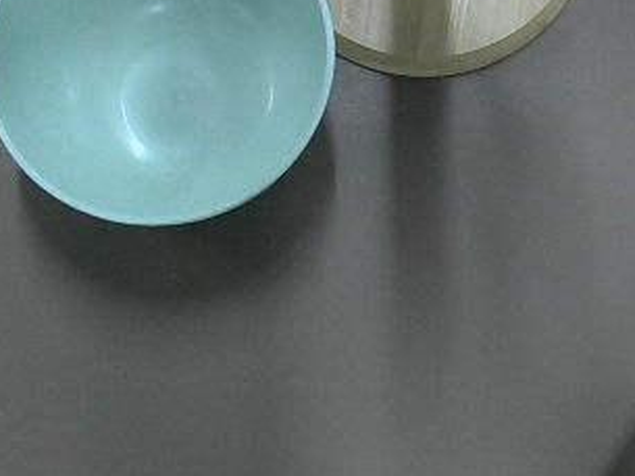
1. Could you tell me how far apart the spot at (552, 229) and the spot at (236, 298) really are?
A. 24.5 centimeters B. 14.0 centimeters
B.
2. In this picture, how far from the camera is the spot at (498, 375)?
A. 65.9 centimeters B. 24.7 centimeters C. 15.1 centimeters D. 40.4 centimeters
D.
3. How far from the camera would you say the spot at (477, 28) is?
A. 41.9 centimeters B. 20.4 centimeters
A.
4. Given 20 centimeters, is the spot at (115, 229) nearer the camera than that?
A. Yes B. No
B.
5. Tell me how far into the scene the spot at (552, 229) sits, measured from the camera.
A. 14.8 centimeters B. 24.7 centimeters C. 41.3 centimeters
C.
